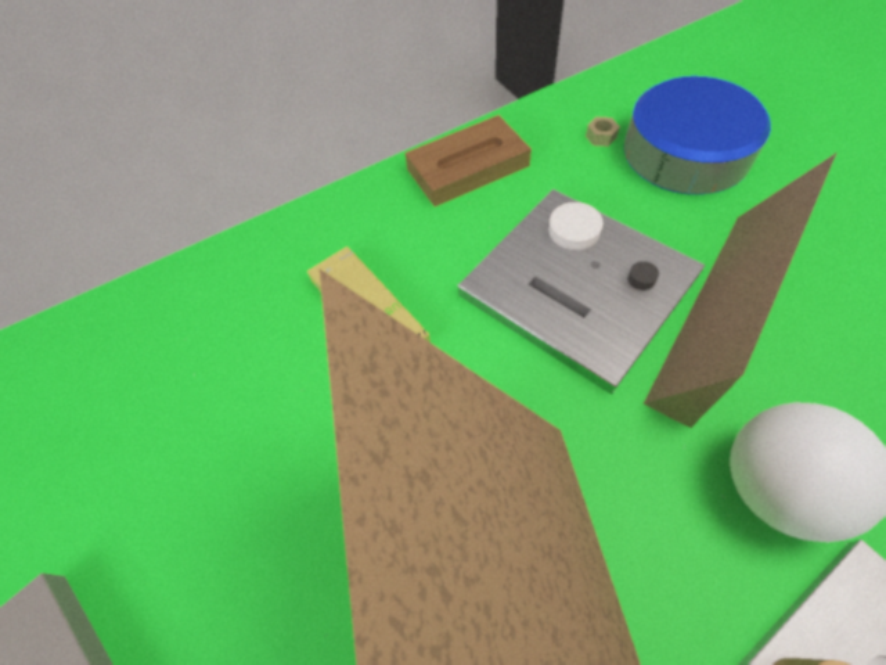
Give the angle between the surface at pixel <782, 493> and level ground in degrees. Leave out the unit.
61
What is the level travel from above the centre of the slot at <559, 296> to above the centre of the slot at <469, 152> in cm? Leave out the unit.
12.9
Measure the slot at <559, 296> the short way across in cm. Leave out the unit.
0.8
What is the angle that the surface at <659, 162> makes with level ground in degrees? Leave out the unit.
90
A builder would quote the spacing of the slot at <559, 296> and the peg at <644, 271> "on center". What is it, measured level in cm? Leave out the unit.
4.9
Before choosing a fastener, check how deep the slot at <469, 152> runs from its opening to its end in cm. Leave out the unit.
0.6
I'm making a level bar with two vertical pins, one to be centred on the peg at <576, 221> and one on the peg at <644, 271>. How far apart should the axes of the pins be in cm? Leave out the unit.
5.2
